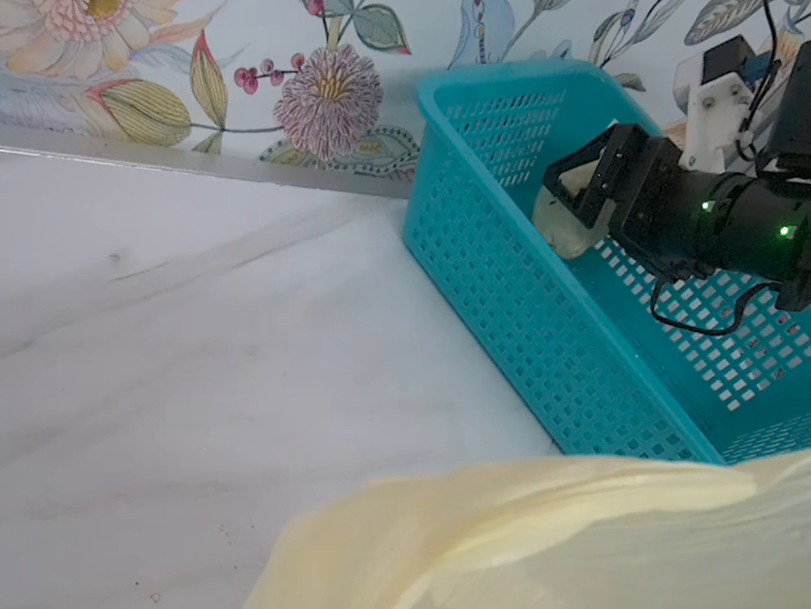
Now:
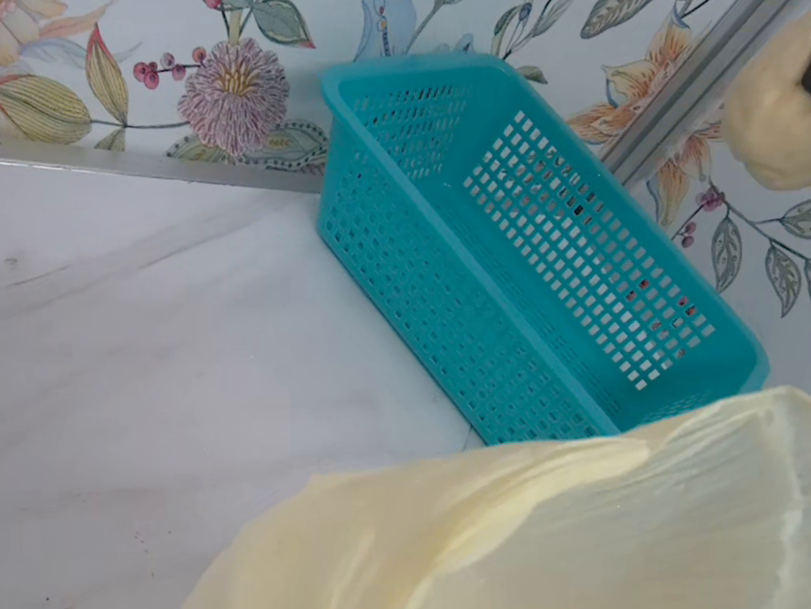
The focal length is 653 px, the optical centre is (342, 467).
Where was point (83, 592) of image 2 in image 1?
[168, 579]
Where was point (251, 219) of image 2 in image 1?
[339, 223]
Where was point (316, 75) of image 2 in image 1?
[410, 81]
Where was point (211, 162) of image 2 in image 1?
[302, 166]
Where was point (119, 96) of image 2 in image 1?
[219, 101]
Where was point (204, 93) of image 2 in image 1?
[300, 98]
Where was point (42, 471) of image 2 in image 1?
[134, 460]
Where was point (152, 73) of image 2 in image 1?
[252, 78]
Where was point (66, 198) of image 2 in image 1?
[165, 198]
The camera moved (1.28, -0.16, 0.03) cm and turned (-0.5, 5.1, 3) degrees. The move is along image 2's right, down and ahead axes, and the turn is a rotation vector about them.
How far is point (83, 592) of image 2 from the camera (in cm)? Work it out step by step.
In image 1: (168, 579)
Lens distortion: small, but non-square pixels can throw off triangulation
Depth by eye ≈ 30.9 cm
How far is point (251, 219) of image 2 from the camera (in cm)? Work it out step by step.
In image 1: (339, 223)
Lens distortion: small, but non-square pixels can throw off triangulation
Depth by eye ≈ 48.6 cm
